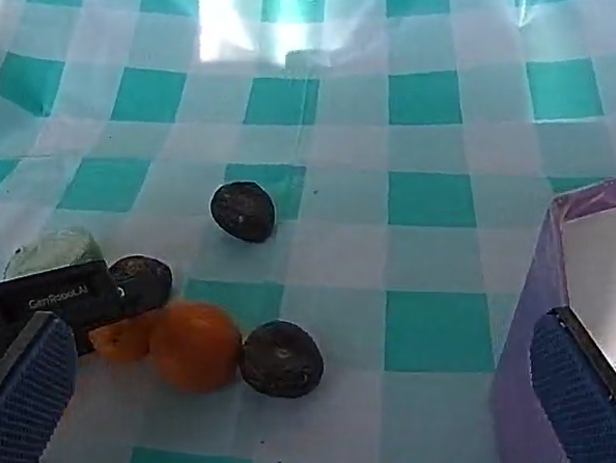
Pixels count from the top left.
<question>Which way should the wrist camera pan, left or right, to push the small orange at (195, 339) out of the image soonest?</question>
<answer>Right.</answer>
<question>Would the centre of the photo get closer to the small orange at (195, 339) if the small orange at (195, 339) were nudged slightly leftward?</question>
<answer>No.</answer>
